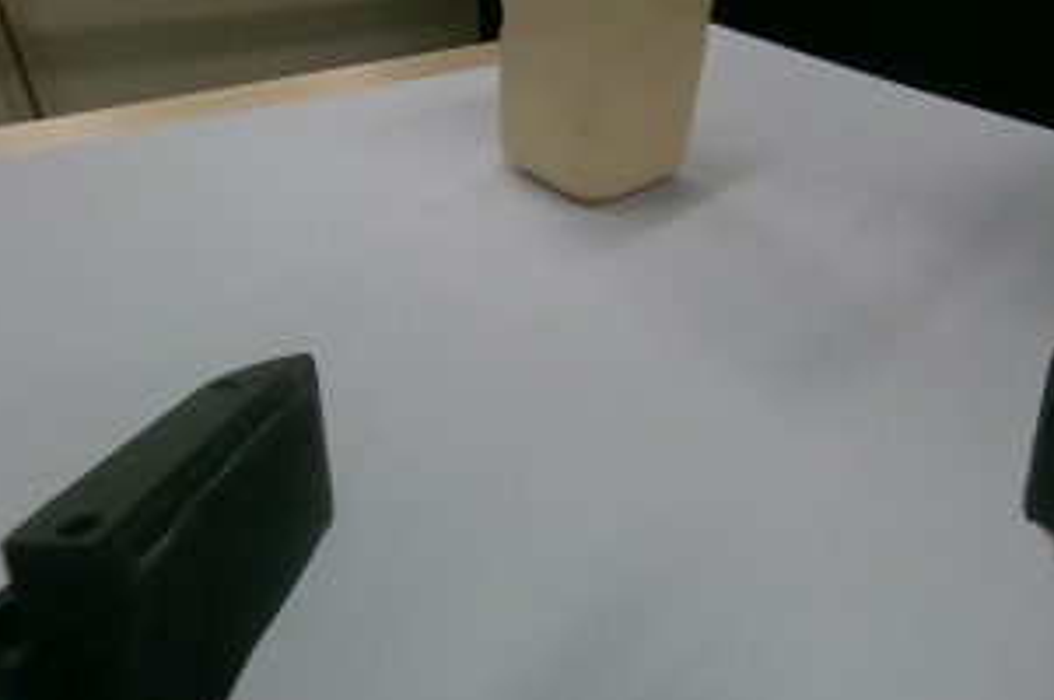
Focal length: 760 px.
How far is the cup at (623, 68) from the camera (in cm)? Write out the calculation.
True size: about 10.0 cm
Opposite edges: (498, 49), (699, 81)
Size in pixels = sqrt((699 - 498)^2 + (81 - 49)^2) = 204 px
Distance from the camera = focal length * true size / size in pixels = 760 * 10.0 / 204 = 37.3 cm
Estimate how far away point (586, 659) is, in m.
0.187
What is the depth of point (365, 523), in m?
0.214
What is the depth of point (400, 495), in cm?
22.3
